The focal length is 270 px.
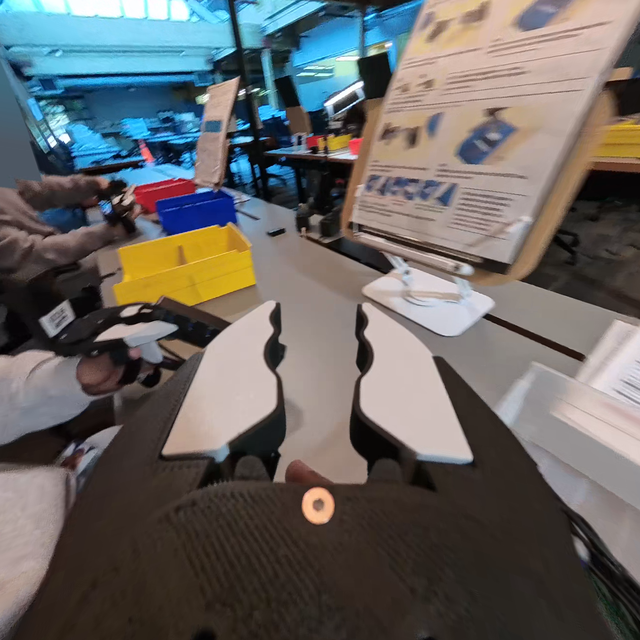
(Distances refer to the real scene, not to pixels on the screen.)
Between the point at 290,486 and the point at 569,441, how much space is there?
374 millimetres

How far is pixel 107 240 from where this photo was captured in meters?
1.010

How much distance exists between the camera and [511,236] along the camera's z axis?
340 mm

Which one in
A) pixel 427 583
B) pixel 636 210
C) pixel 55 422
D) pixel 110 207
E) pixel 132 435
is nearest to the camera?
pixel 427 583

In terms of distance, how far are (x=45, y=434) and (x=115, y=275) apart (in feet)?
1.657

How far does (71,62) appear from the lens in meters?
4.445

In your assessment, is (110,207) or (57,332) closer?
(57,332)

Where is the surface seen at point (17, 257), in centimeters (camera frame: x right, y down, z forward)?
(-94.7, -19.6, 84.1)

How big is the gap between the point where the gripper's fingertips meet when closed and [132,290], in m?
0.536

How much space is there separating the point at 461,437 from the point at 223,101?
5.249ft

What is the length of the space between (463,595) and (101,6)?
7.512m

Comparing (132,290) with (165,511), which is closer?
(165,511)

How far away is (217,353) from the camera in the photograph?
9.3 cm

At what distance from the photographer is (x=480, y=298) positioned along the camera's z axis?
0.545 m

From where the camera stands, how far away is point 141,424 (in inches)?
2.71

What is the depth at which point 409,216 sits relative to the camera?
43.1 cm

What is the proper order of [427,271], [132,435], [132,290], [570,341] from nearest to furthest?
[132,435] → [570,341] → [132,290] → [427,271]

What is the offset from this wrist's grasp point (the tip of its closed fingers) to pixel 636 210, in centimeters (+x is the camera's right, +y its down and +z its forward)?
(297.0, -101.7, 237.4)

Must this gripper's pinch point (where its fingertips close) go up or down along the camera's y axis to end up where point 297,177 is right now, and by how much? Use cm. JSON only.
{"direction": "up", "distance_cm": 176.2}

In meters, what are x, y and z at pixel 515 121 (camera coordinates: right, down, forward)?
(0.239, -0.243, 0.329)

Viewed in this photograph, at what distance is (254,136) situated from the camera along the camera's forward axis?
1598 mm

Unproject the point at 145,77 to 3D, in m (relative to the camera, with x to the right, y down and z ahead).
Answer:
(-3.228, -4.478, 4.958)

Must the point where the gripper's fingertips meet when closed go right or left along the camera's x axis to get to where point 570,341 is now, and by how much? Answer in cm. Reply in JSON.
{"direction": "right", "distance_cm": 41.1}

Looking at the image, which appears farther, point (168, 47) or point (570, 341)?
point (168, 47)

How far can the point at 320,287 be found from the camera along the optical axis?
2.092 ft

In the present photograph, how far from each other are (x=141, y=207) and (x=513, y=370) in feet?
5.252

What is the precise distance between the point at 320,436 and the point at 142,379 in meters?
0.275
